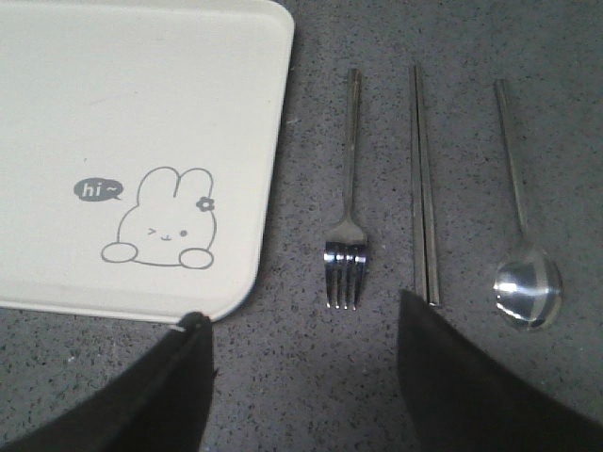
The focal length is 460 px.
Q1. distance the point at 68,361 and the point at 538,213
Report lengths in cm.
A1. 28.5 cm

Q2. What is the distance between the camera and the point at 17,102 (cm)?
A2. 34.1 cm

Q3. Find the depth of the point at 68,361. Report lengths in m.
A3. 0.252 m

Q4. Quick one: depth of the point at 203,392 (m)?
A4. 0.105 m

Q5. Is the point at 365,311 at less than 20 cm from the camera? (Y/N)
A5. N

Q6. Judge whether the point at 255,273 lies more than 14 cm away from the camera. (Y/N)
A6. Y

